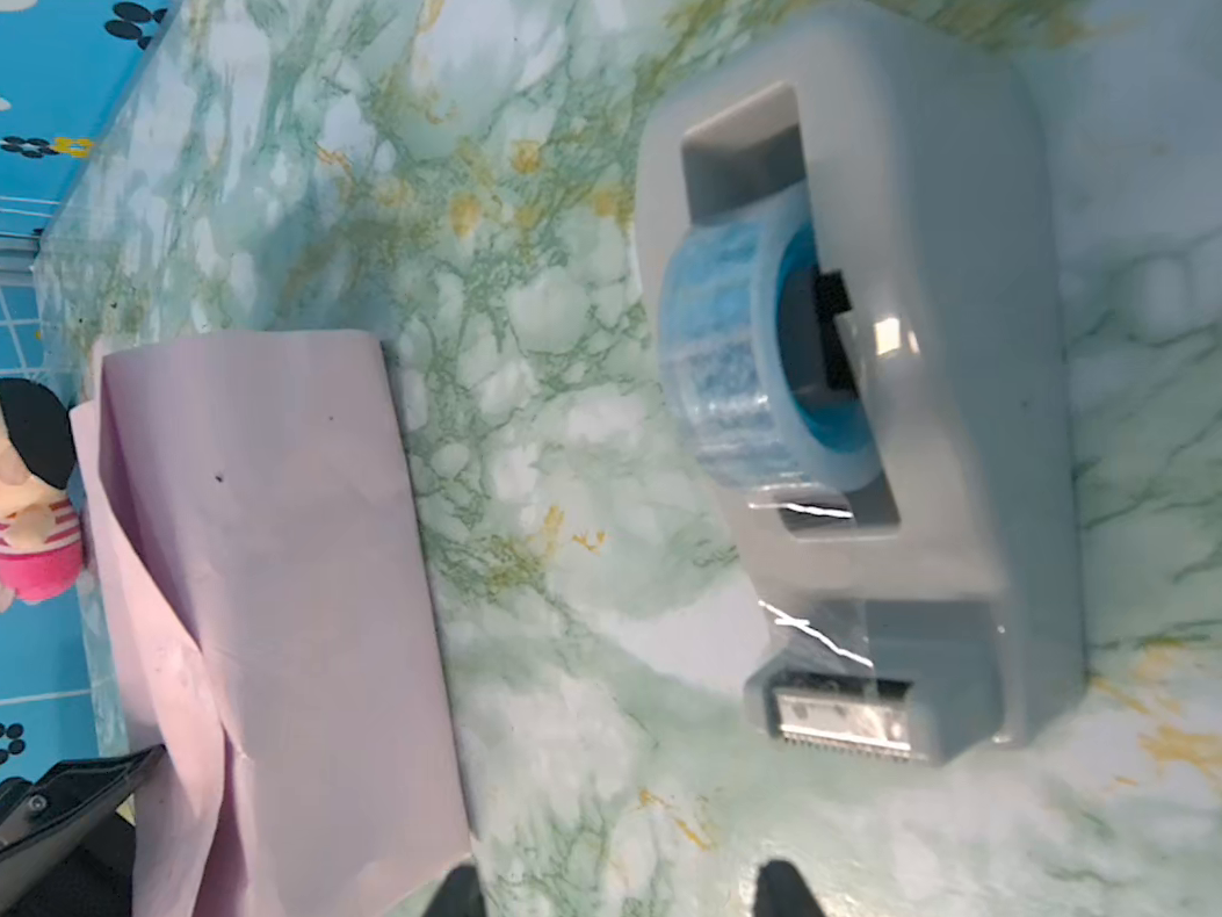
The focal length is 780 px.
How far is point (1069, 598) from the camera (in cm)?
13.2
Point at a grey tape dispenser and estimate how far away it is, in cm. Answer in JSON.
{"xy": [844, 178], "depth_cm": 10.9}
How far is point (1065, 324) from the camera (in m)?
0.136
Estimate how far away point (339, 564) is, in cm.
26.1
